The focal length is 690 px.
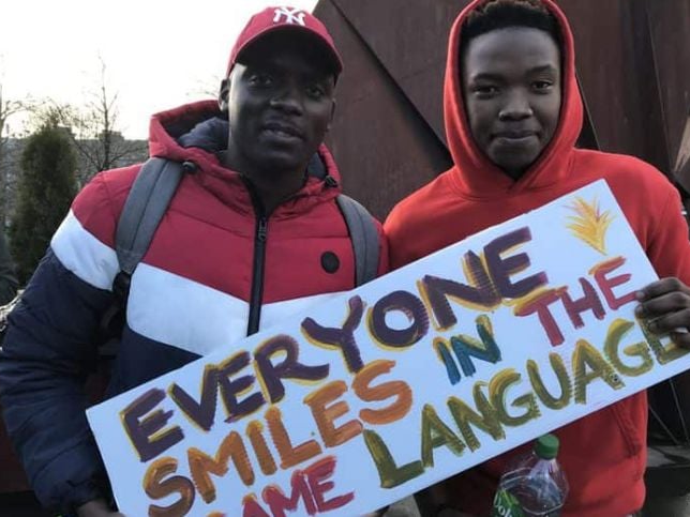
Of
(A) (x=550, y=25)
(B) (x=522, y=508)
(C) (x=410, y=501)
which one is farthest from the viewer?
(C) (x=410, y=501)

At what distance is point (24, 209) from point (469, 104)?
33.3 ft

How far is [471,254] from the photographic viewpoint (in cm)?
158

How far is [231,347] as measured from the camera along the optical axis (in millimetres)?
1476

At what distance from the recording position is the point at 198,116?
1911 millimetres

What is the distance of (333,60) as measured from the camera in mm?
1628

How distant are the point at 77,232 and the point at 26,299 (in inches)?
7.3

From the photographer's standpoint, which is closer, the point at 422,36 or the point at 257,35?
the point at 257,35

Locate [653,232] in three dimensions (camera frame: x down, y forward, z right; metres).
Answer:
(-0.06, 1.66, 0.75)

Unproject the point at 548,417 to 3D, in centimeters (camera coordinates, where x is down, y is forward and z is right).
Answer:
(35, 149, 44)

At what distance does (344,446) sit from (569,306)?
59cm

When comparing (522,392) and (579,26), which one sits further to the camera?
(579,26)

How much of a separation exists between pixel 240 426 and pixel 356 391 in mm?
257

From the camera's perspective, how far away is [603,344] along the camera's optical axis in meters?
1.52

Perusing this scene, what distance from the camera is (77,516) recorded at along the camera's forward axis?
1.50 meters

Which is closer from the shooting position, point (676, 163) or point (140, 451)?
point (140, 451)

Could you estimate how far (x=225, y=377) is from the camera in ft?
4.86

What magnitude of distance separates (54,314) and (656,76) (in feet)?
13.5

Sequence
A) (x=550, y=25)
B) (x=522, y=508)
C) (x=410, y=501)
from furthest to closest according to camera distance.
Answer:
(x=410, y=501)
(x=550, y=25)
(x=522, y=508)

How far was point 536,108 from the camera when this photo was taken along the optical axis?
1.66 m

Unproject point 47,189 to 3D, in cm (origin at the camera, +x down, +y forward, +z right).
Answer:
(-103, 1062, -446)

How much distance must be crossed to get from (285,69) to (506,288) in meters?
0.71

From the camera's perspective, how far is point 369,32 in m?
4.47
